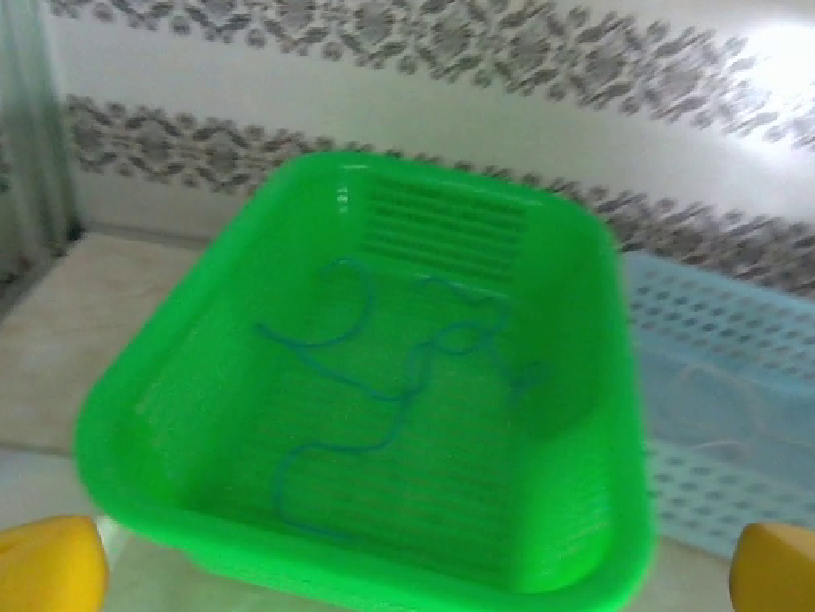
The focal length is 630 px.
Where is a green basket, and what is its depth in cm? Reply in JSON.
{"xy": [376, 414], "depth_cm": 43.0}
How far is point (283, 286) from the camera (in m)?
0.474
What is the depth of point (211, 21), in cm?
48.2
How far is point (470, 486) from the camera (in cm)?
39.6
